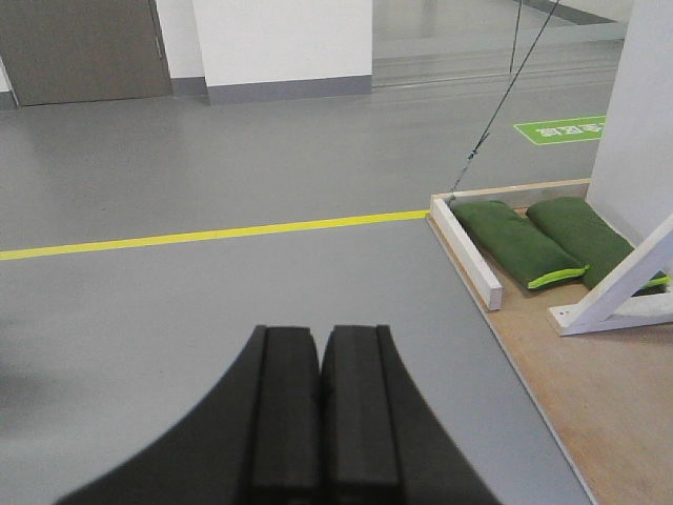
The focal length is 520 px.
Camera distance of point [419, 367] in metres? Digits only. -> 1.26
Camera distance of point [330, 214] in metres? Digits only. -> 1.90
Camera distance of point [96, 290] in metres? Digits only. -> 1.58
